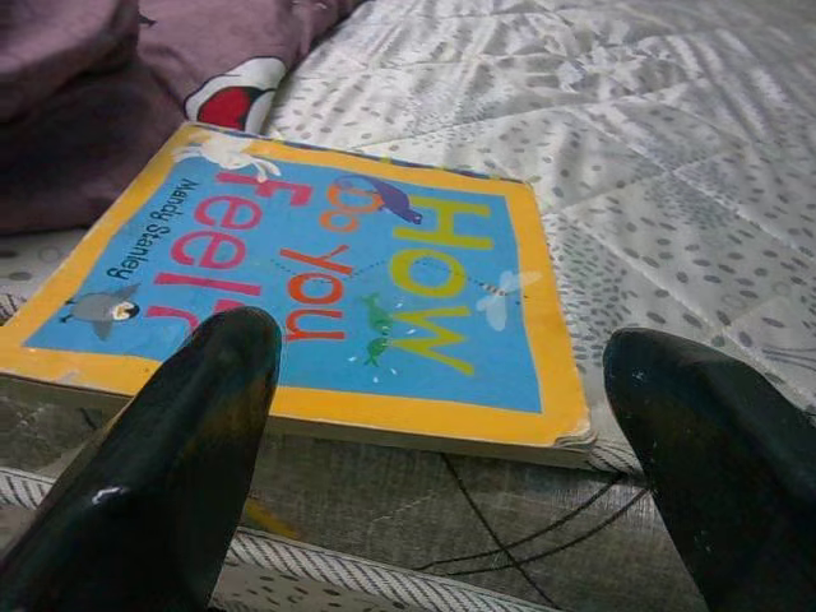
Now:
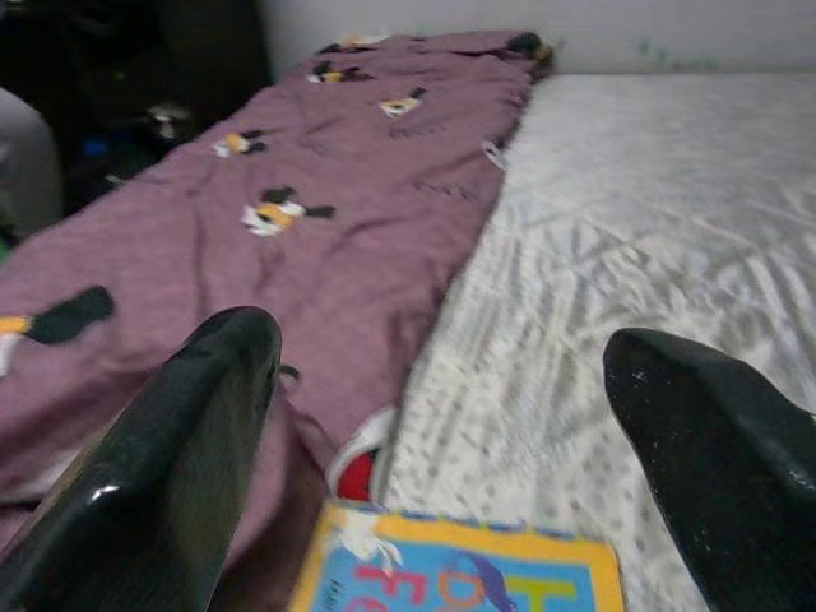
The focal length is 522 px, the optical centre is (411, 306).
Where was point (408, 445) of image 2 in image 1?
[296, 109]
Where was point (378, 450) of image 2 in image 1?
[258, 94]
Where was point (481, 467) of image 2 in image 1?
[383, 130]
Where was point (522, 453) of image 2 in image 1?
[432, 125]
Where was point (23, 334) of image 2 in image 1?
out of view
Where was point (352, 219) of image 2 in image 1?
out of view
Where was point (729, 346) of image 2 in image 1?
[648, 80]
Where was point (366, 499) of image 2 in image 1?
[239, 128]
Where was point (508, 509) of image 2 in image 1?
[413, 160]
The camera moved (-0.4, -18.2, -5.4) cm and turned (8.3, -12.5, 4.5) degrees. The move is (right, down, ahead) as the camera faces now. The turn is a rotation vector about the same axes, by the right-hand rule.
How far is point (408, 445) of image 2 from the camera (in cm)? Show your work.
Match in image 1: (296, 109)
Lens distortion: small
Corrected for the turn = (296, 109) rotated by (-8.3, 12.5, -4.5) degrees = (403, 200)
Parallax in y = 200 − 445 = -245 px
Pixels from centre = 200 − 306 = -106 px
Depth = (focal length × move down − pixels from centre × move ahead) / parallax = (522 × (-18.2) − (-106) × (-5.4)) / (-245) = (-9500.4 − 572.4) / (-245) = -10072.8 / (-245) = 41.1 cm
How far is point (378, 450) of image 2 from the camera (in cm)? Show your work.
Match in image 1: (258, 94)
Lens distortion: small
Corrected for the turn = (258, 94) rotated by (-8.3, 12.5, -4.5) degrees = (368, 192)
Parallax in y = 192 − 450 = -258 px
Pixels from centre = 192 − 306 = -114 px
Depth = (focal length × move down − pixels from centre × move ahead) / parallax = (522 × (-18.2) − (-114) × (-5.4)) / (-258) = (-9500.4 − 615.6) / (-258) = -10116 / (-258) = 39.2 cm
